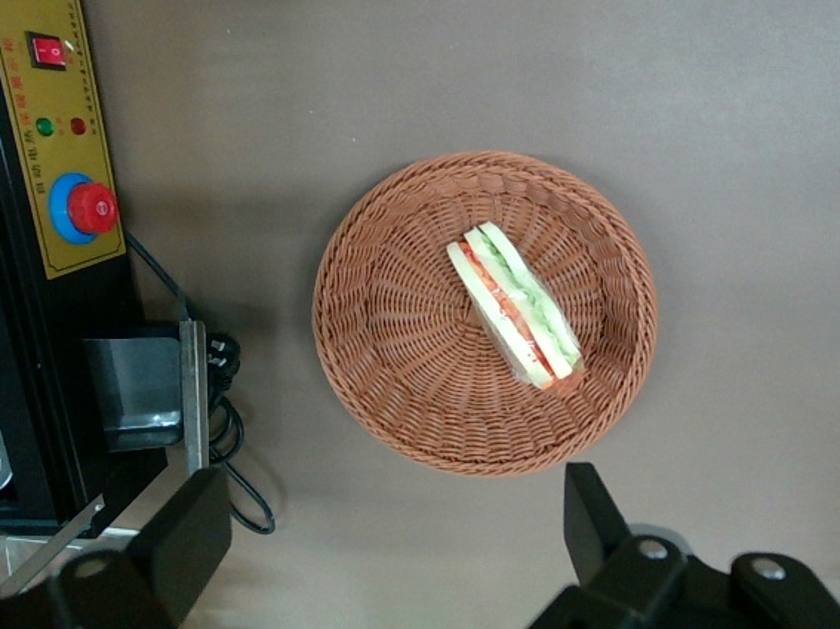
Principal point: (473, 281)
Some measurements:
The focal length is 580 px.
Q: Please provide the camera-relative position of the sandwich as an (x, y, z) triple in inches, using the convention x forward, y left, z up.
A: (17.0, -1.6, -1.3)
